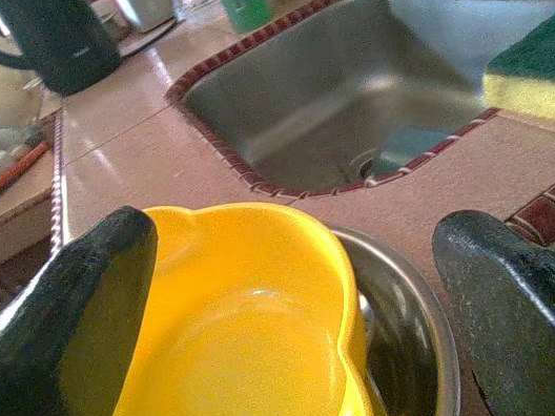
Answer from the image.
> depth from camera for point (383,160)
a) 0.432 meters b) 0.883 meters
a
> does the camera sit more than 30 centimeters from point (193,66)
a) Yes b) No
a
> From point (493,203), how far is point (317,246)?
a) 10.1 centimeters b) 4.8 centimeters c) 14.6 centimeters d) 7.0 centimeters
a
